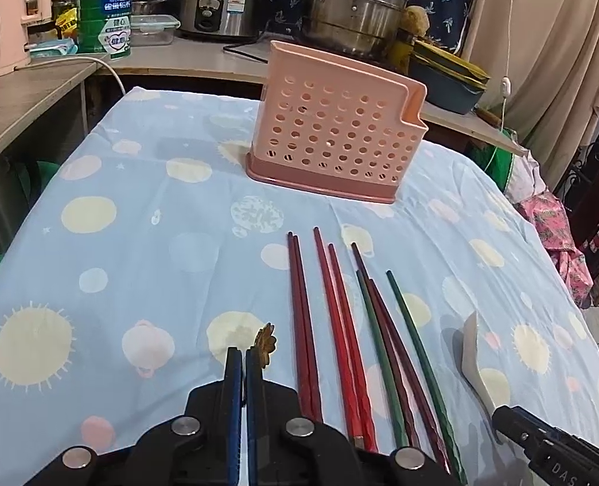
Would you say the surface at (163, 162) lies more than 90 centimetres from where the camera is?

No

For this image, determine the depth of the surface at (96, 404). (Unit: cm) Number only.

16.5

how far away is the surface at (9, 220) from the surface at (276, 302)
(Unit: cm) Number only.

51.9

